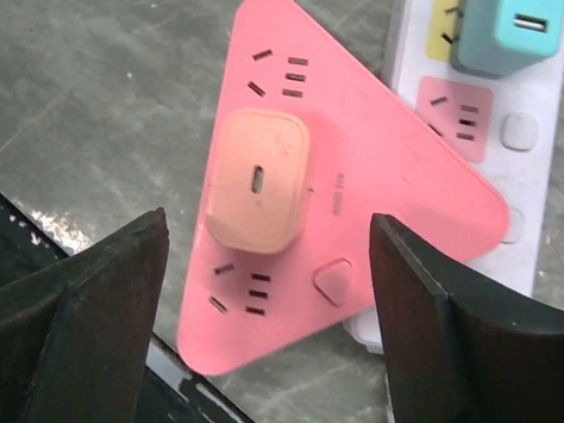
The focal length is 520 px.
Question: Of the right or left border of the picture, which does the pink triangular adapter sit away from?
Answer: left

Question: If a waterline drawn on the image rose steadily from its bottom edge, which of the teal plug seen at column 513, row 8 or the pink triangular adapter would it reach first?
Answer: the pink triangular adapter

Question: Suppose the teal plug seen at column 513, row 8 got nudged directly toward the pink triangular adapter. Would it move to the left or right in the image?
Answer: left

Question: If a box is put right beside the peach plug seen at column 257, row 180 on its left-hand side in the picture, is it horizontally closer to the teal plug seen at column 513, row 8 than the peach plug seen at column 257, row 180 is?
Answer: no

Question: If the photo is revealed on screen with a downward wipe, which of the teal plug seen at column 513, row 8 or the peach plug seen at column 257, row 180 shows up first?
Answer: the teal plug

